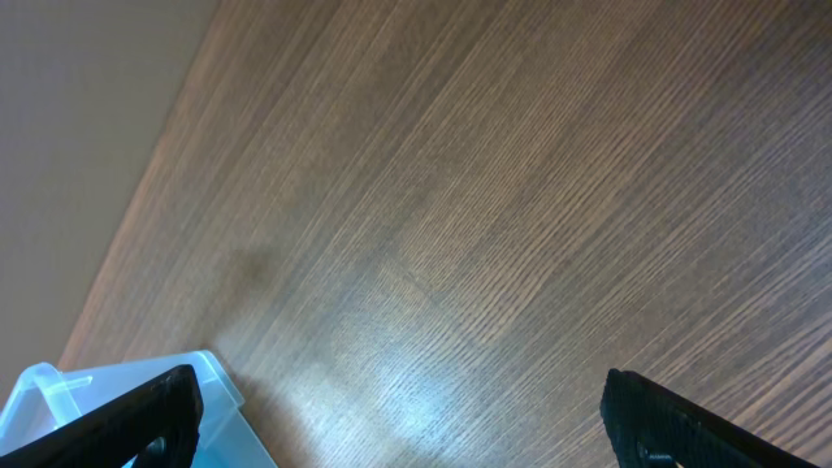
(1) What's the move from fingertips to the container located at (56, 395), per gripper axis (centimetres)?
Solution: left 24.1 cm; down 14.7 cm; forward 13.8 cm
